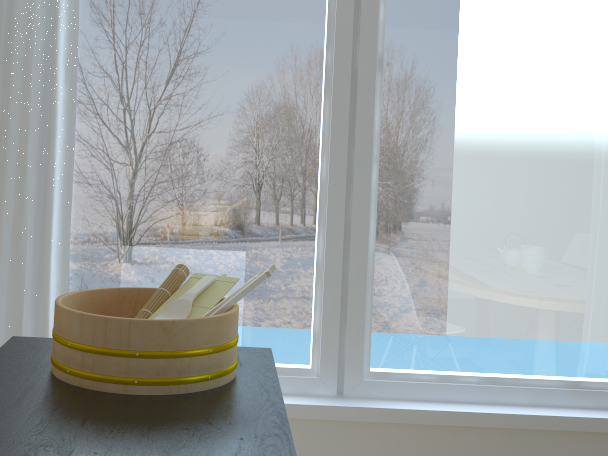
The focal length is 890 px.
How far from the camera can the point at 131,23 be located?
10.1 ft

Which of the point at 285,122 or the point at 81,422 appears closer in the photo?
the point at 81,422

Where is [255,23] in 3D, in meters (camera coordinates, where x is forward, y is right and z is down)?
(3.14, -0.17, -0.74)

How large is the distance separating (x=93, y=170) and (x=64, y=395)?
1631 millimetres

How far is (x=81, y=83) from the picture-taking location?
3.10m

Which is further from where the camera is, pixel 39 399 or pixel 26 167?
pixel 26 167

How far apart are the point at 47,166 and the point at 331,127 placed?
100 centimetres

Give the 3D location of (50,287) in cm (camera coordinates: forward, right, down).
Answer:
(297, -85, 20)

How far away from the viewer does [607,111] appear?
10.8ft

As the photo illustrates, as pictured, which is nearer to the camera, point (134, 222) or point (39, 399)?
point (39, 399)

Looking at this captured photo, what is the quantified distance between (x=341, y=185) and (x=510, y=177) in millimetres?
618

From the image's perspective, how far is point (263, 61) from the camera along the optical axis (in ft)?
10.3

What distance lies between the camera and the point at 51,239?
9.71 feet

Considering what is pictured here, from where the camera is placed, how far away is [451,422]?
3.18m

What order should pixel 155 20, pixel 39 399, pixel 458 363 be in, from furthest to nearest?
pixel 458 363 > pixel 155 20 > pixel 39 399

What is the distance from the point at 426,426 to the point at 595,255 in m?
0.87

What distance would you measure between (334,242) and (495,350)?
703 millimetres

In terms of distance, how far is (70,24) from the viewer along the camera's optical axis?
296 cm

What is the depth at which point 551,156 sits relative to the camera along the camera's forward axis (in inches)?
129

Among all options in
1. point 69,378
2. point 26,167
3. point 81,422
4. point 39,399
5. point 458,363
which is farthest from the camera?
point 458,363

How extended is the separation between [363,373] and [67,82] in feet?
4.82

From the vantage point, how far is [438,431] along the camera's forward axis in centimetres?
323

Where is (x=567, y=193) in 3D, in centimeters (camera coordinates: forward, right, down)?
(329, 95, -13)
